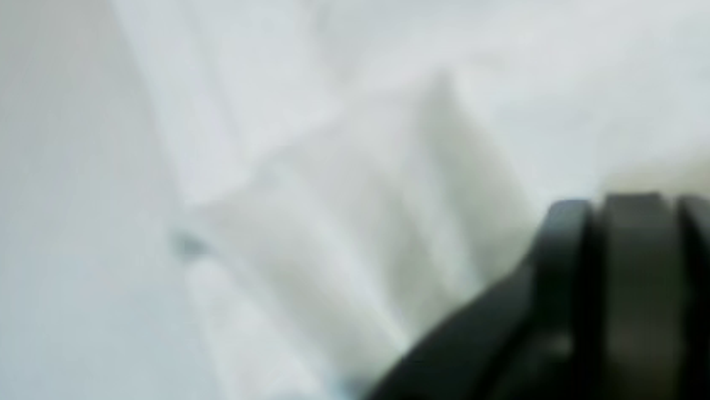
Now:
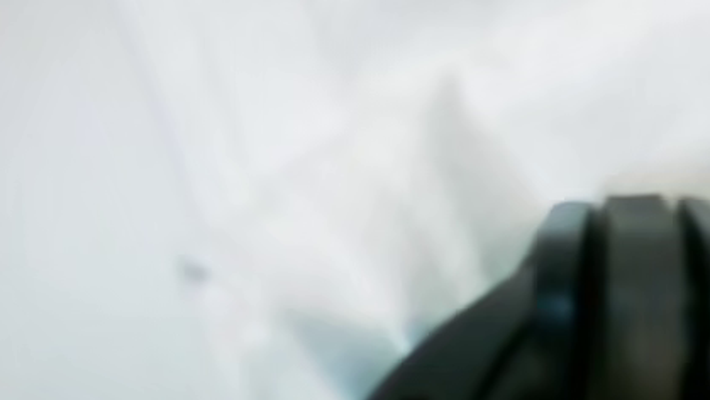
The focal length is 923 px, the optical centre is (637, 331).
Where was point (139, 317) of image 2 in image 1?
out of view
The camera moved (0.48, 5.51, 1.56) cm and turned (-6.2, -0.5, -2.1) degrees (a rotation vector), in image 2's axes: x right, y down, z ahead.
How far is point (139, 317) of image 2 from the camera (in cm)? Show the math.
Match in image 1: out of view, so can't triangulate
Depth by eye ≈ 13.0 cm
